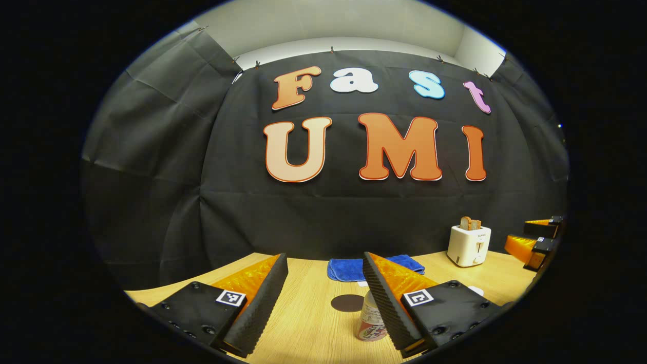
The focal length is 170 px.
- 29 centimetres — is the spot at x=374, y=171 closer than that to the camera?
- no
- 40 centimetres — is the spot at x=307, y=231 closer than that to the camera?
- no
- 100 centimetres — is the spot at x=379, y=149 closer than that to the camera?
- yes
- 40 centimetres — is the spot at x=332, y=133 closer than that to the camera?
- no
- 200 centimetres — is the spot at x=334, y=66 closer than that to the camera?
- yes
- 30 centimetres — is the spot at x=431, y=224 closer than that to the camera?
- no
